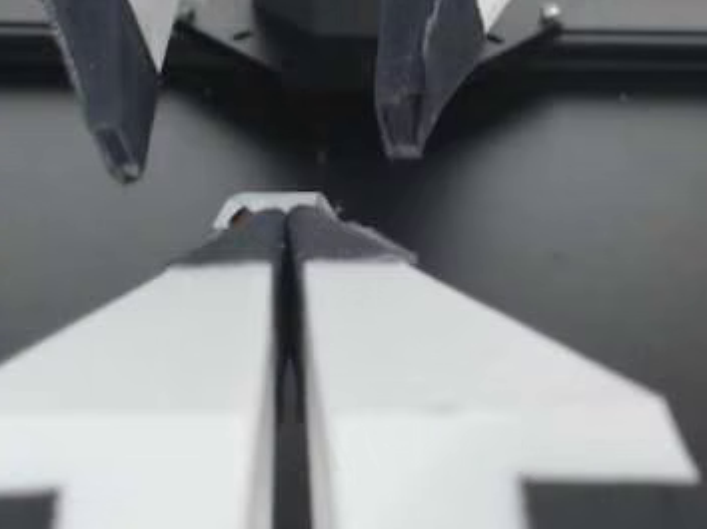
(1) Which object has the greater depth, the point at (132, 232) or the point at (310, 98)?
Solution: point at (310, 98)
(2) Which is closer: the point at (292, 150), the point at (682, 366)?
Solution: point at (682, 366)
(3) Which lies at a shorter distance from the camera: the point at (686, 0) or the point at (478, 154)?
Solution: point at (478, 154)
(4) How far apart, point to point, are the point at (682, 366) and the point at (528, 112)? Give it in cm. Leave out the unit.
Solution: 18.0
